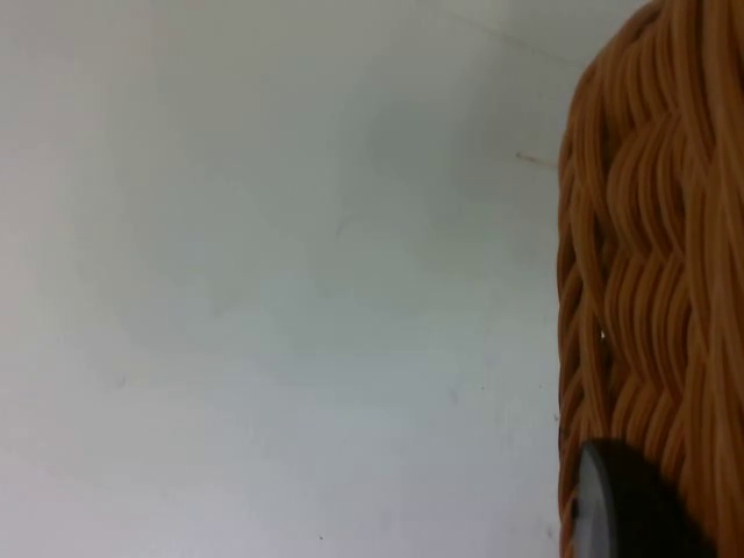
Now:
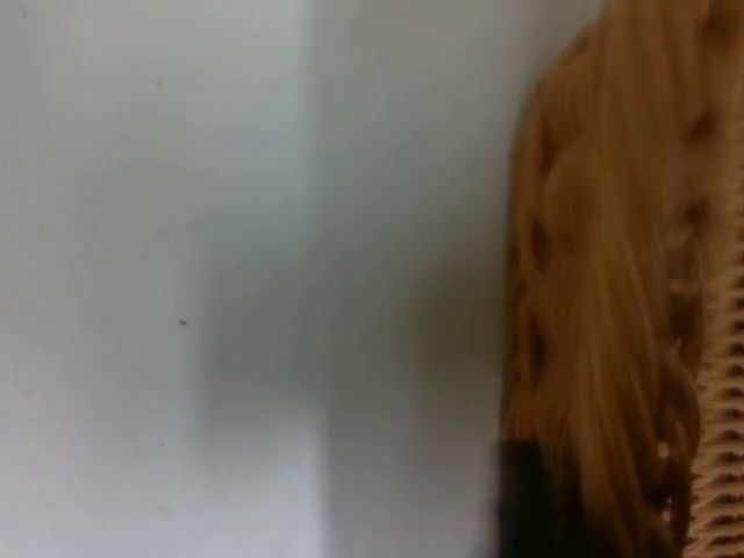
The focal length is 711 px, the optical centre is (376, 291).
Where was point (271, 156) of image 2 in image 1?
[370, 480]
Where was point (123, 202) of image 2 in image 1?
[311, 490]
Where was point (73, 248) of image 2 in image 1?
[288, 506]
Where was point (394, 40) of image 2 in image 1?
[430, 439]
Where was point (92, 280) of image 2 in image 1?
[289, 521]
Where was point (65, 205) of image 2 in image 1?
[291, 488]
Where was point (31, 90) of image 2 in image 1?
[295, 441]
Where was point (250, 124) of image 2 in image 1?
[366, 466]
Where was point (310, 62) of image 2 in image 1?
[396, 444]
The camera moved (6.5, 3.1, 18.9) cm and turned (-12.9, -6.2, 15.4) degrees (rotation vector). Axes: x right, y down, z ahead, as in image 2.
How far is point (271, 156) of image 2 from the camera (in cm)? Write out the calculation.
Match in image 1: (370, 480)
Lens distortion: small
With the camera's turn undone = (370, 480) rotated by (12.9, 6.2, -15.4) degrees = (474, 303)
Disparity in x = 474 - 271 = 203 px
Pixels from centre = 474 - 376 = 98 px
Depth = (focal length * move right - pixels from centre * move ahead) / disparity = (711 * 6.5 - 98 * 18.9) / 203 = (4621.5 - 1852.2) / 203 = 2769.3 / 203 = 13.6 cm
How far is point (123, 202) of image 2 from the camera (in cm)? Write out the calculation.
Match in image 1: (311, 490)
Lens distortion: small
With the camera's turn undone = (311, 490) rotated by (12.9, 6.2, -15.4) degrees = (421, 326)
Disparity in x = 421 - 123 = 298 px
Pixels from centre = 421 - 376 = 45 px
Depth = (focal length * move right - pixels from centre * move ahead) / disparity = (711 * 6.5 - 45 * 18.9) / 298 = (4621.5 - 850.5) / 298 = 3771 / 298 = 12.7 cm
